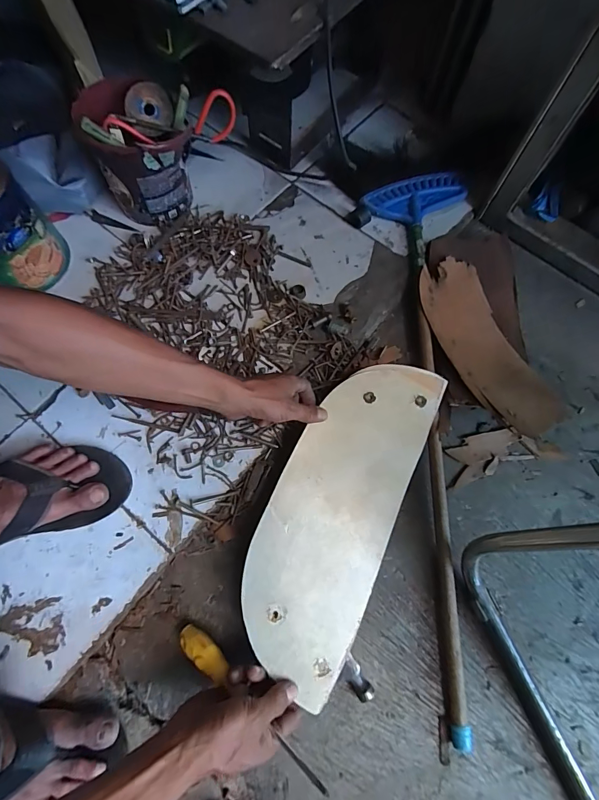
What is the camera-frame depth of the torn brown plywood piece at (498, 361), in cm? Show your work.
Opposite edges: (425, 266), (537, 438)
Real size parallel to the image plane ≈ 32.5 cm
Size in pixels = √((537 - 425)² + (438 - 266)²) = 205 px
Focal length ≈ 380 px
Depth = focal length · real size / size in pixels = 380 · 32.5 / 205 = 60.2 cm
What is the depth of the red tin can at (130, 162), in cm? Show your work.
Opposite edges: (100, 80), (182, 214)
Real size parallel to the image plane ≈ 25.4 cm
Size in pixels = √((182 - 100)² + (214 - 80)²) = 157 px
Depth = focal length · real size / size in pixels = 380 · 25.4 / 157 = 61.5 cm
